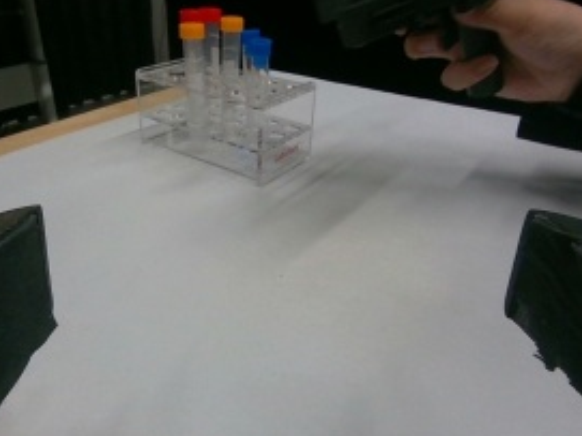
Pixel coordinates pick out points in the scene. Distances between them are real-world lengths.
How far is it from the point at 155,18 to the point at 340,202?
2532 mm

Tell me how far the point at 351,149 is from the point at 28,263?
42.3 cm

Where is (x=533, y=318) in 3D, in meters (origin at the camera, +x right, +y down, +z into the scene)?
(0.043, 0.018, 0.089)

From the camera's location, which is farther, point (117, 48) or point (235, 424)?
point (117, 48)

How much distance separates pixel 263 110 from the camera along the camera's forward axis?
0.37m

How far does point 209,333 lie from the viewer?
24.8 cm

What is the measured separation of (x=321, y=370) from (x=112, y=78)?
2584 mm

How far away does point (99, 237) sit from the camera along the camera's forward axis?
0.32 meters

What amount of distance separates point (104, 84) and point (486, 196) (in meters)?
2.45

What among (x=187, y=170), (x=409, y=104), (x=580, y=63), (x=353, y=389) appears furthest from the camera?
(x=409, y=104)

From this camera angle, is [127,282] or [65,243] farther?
[65,243]

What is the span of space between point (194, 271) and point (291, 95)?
17.9 centimetres

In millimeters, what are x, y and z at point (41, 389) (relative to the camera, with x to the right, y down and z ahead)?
(-117, 81, 207)

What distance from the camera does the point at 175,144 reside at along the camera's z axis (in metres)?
0.46

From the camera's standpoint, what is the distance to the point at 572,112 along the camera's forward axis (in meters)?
0.38

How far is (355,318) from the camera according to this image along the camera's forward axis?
0.27m

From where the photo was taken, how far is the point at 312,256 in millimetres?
315

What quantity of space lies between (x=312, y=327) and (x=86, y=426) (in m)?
0.12

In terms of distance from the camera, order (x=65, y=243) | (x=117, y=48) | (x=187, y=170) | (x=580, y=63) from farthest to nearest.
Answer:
(x=117, y=48), (x=187, y=170), (x=580, y=63), (x=65, y=243)

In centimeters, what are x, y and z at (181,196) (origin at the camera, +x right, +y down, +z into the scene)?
(-9.0, -1.8, 37.5)

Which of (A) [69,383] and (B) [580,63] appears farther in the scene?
(B) [580,63]

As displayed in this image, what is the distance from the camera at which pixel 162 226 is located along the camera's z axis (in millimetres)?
335

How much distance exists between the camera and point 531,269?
8.8 centimetres
